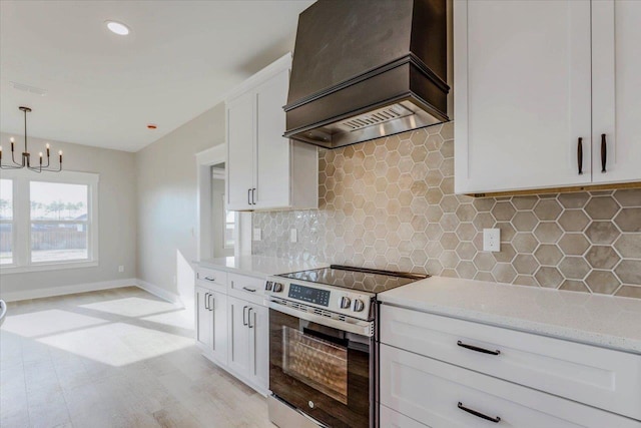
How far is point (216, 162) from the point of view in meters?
3.87

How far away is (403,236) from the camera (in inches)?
77.9

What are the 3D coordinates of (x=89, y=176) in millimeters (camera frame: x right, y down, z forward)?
(-4326, -694, 5707)

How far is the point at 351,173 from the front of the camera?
2285mm

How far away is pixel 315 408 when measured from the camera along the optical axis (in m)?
1.67

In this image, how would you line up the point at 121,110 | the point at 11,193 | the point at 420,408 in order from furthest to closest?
the point at 11,193 > the point at 121,110 > the point at 420,408

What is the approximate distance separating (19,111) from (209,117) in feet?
8.01

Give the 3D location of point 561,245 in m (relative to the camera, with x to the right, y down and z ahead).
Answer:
(1.15, 0.15, 1.45)

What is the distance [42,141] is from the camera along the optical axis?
5.22m

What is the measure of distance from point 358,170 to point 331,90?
2.27 feet

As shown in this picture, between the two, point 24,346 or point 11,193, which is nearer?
point 24,346

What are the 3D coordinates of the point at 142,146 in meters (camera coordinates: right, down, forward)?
(-3.41, -1.29, 5.84)

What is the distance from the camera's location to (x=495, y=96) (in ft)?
4.46

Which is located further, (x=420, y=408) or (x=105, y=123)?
(x=105, y=123)

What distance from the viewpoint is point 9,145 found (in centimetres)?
493

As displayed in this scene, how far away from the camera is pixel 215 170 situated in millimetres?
5211

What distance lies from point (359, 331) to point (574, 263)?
1049mm

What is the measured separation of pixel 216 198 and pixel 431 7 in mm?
4569

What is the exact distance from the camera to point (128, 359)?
2891 millimetres

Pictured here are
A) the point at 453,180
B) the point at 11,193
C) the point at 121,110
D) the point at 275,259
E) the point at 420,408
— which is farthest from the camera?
the point at 11,193

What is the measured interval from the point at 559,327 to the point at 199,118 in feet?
14.3

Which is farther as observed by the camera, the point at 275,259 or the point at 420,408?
the point at 275,259

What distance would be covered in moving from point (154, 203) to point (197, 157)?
196 cm
